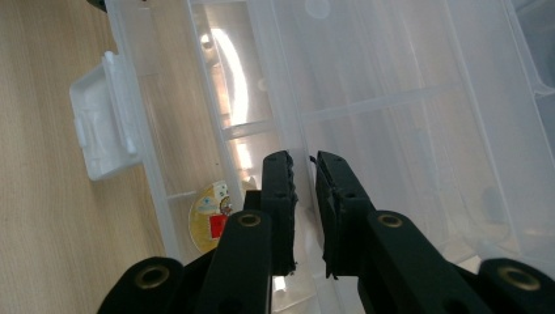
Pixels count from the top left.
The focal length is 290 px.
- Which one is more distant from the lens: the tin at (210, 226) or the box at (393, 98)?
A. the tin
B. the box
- A. the tin
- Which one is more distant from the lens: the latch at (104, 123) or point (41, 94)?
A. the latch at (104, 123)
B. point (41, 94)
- B. point (41, 94)
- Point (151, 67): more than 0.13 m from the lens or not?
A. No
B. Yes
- B. Yes
